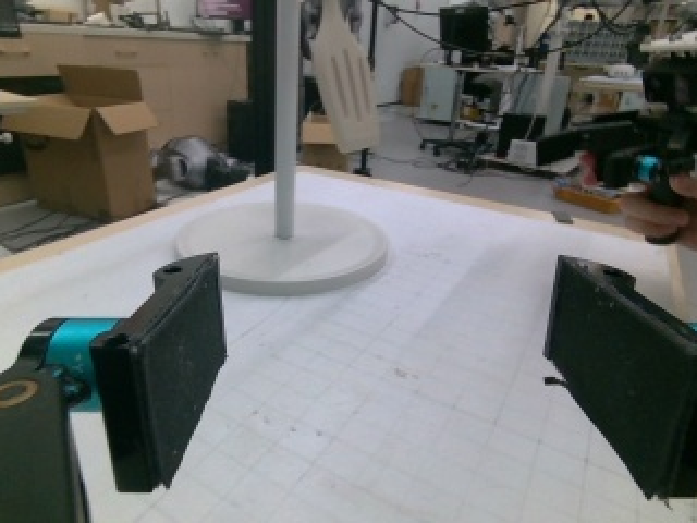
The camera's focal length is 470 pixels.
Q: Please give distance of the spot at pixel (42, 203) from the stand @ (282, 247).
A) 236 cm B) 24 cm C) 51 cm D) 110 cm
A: A) 236 cm
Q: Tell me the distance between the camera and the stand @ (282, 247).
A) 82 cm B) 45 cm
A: B) 45 cm
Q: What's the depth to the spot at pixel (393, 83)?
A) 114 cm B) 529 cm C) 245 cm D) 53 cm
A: B) 529 cm
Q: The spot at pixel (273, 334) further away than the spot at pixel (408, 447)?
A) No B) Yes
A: B) Yes
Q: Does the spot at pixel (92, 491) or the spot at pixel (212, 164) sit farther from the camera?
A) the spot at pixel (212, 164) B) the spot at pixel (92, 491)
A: A) the spot at pixel (212, 164)
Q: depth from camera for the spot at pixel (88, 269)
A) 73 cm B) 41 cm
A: B) 41 cm
